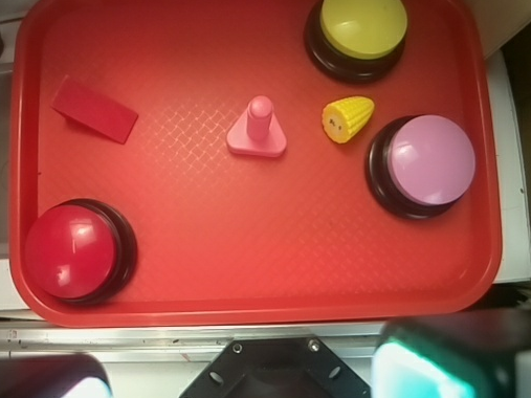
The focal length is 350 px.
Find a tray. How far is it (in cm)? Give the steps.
Position in the image: (243, 257)
Endpoints: (10, 160), (494, 160)
Size in pixels = 494 - 10 = 484 px
Real size ≈ 41.4 cm
Distance = focal length × real size / size in pixels = 350 × 41.4 / 484 = 29.9 cm
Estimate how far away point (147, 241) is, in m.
0.292
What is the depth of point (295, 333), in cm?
28.5
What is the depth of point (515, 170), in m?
0.307
